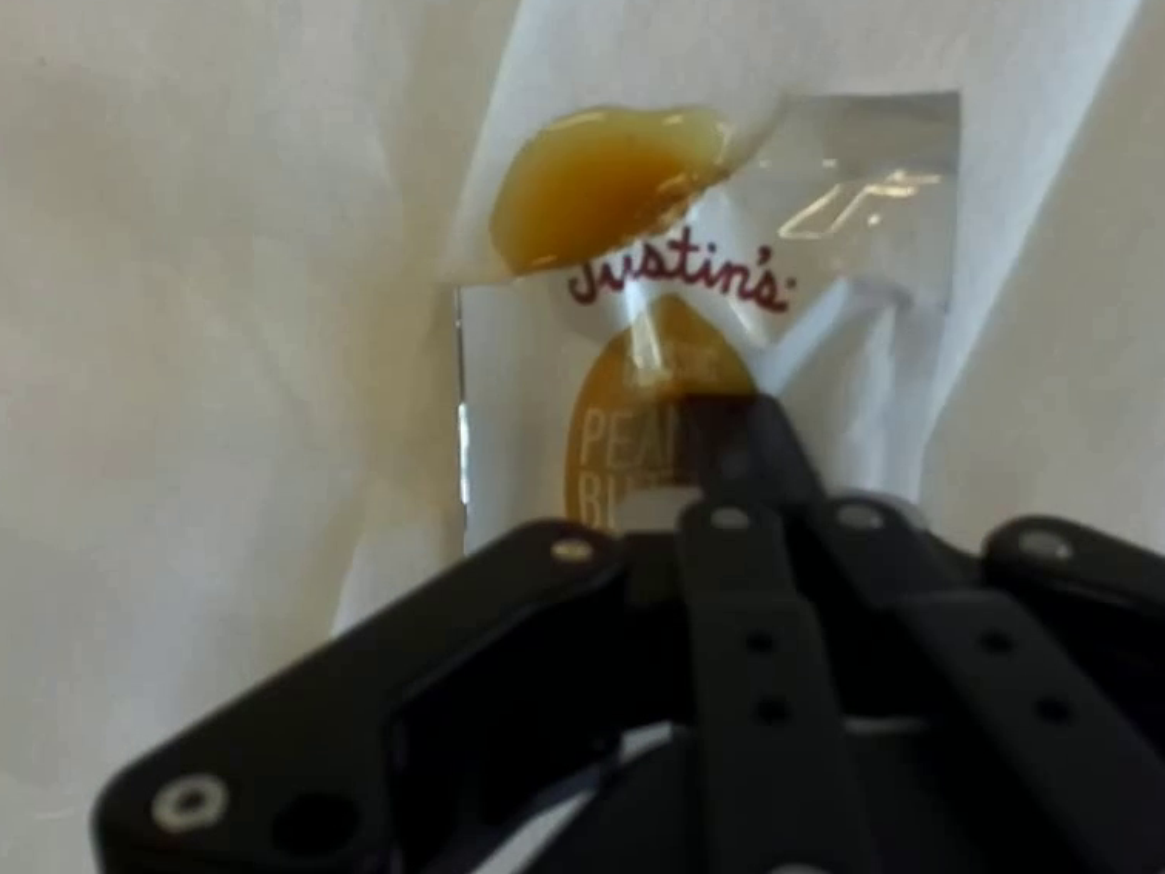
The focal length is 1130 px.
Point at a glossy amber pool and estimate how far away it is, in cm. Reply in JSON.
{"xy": [604, 179], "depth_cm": 15.7}
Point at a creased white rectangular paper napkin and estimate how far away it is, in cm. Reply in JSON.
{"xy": [154, 273], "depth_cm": 17.1}
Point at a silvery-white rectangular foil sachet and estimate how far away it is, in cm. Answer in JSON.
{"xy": [720, 335], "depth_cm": 15.8}
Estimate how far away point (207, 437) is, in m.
0.181
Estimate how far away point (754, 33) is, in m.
0.154
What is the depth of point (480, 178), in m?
0.163
